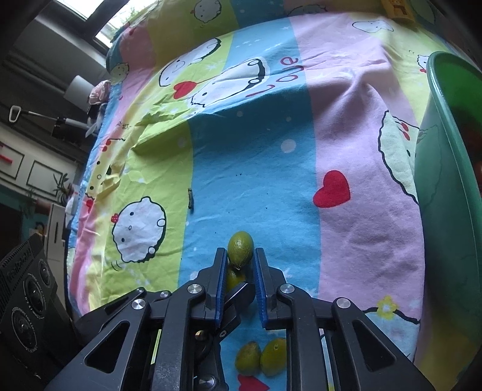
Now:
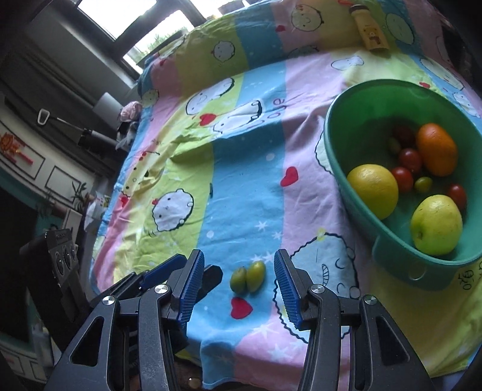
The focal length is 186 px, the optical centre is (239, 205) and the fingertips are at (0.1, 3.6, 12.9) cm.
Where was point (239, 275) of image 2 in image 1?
[249, 358]
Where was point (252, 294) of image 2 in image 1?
[269, 377]
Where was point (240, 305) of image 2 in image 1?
[251, 384]
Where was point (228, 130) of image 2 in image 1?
[214, 101]
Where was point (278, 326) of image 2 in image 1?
out of view
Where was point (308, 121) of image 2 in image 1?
[356, 90]
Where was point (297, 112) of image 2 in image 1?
[331, 75]
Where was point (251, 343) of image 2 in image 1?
out of view
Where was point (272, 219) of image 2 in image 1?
[300, 265]
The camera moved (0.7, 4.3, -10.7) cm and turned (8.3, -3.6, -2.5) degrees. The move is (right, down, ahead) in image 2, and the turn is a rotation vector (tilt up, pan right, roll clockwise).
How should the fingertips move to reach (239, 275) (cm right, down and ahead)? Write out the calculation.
Match in image 1: (249, 358)
Lens distortion: too large to triangulate
Estimated depth ~ 18.5 cm
Right of the camera ~ 0.0 cm
Down from the camera ~ 7.3 cm
Offset = (right, down, depth) - fingertips = (0.0, 7.3, 18.5) - (0.1, 3.6, 12.9) = (-0.1, 3.7, 5.6) cm
Would closing now pinch that exact spot? no
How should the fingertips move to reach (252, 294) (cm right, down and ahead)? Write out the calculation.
Match in image 1: (269, 377)
Lens distortion: too large to triangulate
Estimated depth ~ 18.0 cm
Right of the camera ~ 1.4 cm
Down from the camera ~ 9.4 cm
Offset = (right, down, depth) - fingertips = (1.4, 9.4, 18.0) - (0.1, 3.6, 12.9) = (1.3, 5.8, 5.1) cm
Would closing now pinch that exact spot? no
